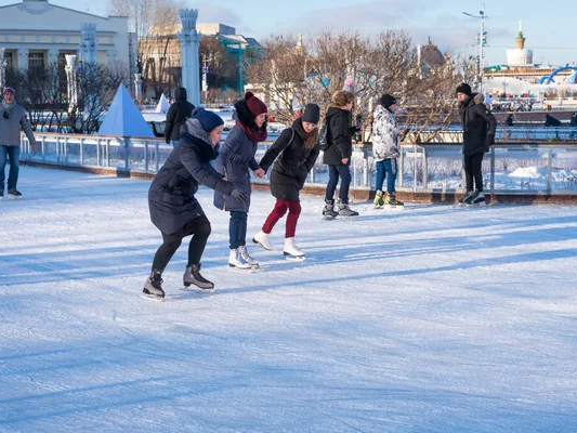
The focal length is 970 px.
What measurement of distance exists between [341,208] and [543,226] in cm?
209

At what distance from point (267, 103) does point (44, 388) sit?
64.8ft

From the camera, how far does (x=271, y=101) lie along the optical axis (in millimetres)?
22548

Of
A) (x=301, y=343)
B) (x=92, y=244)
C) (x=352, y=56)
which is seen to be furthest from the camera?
(x=352, y=56)

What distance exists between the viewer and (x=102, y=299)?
621cm

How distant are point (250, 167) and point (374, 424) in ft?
12.5

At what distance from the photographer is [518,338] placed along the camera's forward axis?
5.10 metres

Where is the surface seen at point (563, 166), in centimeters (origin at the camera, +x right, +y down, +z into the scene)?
(324, -59, 1137)

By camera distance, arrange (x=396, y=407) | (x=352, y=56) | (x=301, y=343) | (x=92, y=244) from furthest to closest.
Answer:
(x=352, y=56), (x=92, y=244), (x=301, y=343), (x=396, y=407)

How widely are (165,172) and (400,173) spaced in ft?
20.5

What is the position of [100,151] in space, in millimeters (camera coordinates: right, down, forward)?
(-3262, -1134, 16744)

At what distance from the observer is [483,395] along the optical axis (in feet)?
13.3

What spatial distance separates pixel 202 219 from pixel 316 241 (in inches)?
101

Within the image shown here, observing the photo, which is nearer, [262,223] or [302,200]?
[262,223]

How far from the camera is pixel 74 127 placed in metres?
25.9

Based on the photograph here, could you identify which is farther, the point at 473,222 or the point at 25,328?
the point at 473,222

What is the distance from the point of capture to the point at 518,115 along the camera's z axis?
42.6 meters

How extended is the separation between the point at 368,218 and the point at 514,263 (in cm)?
298

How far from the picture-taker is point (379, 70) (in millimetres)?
21323

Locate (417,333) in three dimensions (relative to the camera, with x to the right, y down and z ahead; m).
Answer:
(0.69, 0.63, 5.21)

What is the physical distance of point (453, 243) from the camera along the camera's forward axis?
8.57 m

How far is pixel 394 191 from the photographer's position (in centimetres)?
1111

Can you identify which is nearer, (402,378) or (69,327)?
(402,378)
